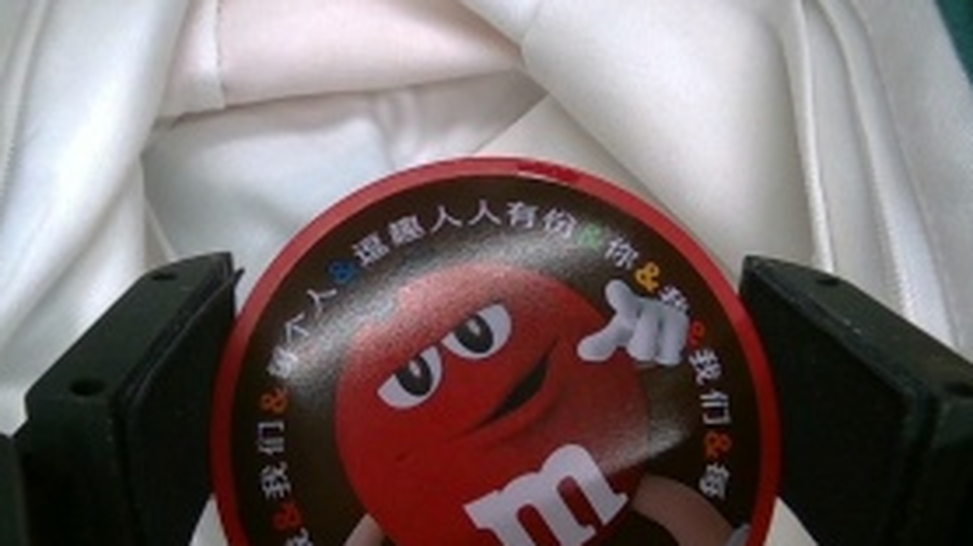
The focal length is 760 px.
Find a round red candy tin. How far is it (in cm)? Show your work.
Pixel: (495, 456)
Endpoints: (215, 441), (775, 441)
Apparent span = 775 - 215 = 560 px
Physical span ≈ 5.5 cm
Distance = focal length · physical span / apparent span = 760 · 5.5 / 560 = 7.5 cm
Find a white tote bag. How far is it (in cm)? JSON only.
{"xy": [183, 54], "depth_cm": 20.8}
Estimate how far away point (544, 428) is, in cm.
7.2
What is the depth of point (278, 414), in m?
0.074
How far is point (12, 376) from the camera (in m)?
0.178
